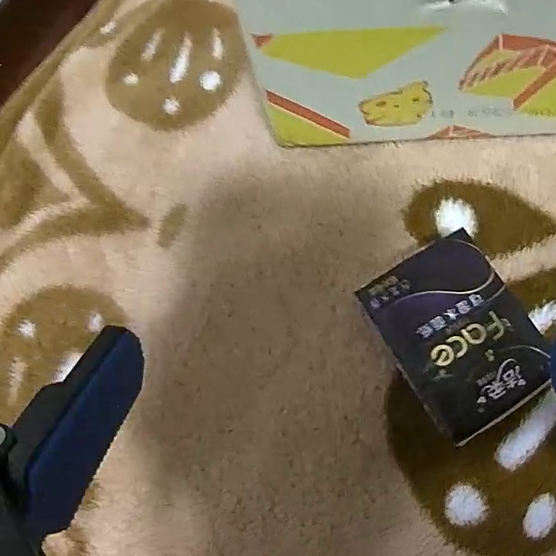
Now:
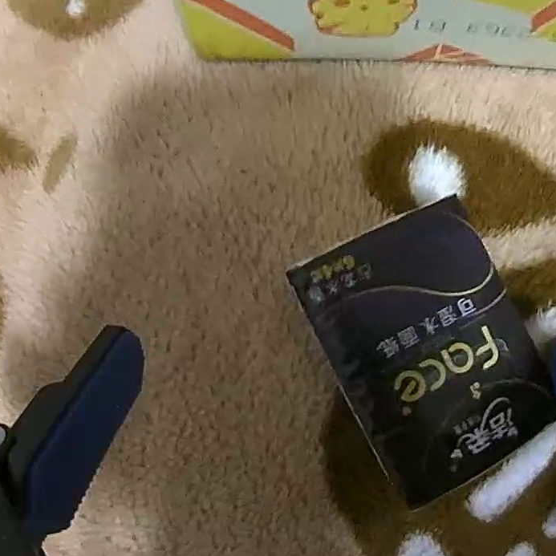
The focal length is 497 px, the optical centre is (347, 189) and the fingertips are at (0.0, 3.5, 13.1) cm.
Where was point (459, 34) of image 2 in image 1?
[464, 117]
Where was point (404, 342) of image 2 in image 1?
[435, 326]
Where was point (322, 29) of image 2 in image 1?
[369, 122]
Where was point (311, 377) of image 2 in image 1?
[376, 362]
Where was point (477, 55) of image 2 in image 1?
[479, 131]
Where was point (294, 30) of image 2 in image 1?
[349, 124]
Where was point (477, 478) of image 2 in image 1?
[501, 422]
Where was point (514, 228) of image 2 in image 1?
[514, 251]
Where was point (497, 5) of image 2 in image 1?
[487, 95]
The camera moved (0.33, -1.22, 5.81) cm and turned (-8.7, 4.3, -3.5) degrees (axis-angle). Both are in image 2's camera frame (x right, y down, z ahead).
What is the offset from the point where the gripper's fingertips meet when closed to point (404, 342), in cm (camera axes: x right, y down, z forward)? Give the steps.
Same point in image 1: (435, 326)
Lens distortion: small
Without the rotation = (435, 326) rotated by (8.7, -4.3, 3.5) degrees = (389, 250)
Parallax in y = 250 − 342 = -92 px
Pixels from centre = 250 − 189 = 61 px
Depth = (focal length × move down − pixels from centre × move ahead) / parallax = (497 × (-1.22) − 61 × 5.81) / (-92) = (-606.34 − 354.41) / (-92) = -960.75 / (-92) = 10.4 cm
Right of the camera = (x − centre x) × depth / focal length = (404 − 347) × 10.4 / 497 = 1.2 cm
Down from the camera = (y − centre y) × depth / focal length = (342 − 189) × 10.4 / 497 = 3.2 cm
From the fingertips = (right, down, depth) − fingertips = (1.2, 3.2, 10.4) − (0.0, 3.5, 13.1) = (1.2, -0.3, -2.7) cm
Between the fingers? maybe
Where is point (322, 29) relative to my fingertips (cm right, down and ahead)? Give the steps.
Same point in image 1: (369, 122)
Lens distortion: small
Without the rotation = (369, 122) rotated by (8.7, -4.3, 3.5) degrees = (338, 43)
Parallax in x = 338 − 322 = 16 px
Pixels from centre = 338 − 347 = -9 px
Depth = (focal length × move right − pixels from centre × move ahead) / parallax = (497 × 0.33 − (-9) × 5.81) / 16 = (164.01 − (-52.29)) / 16 = 216.3 / 16 = 13.5 cm
Right of the camera ≈ -0.7 cm
Down from the camera ≈ -4.5 cm
From the fingertips = (right, down, depth) − fingertips = (-0.7, -4.5, 13.5) − (0.0, 3.5, 13.1) = (-0.7, -8.0, 0.4) cm
Between the fingers? no
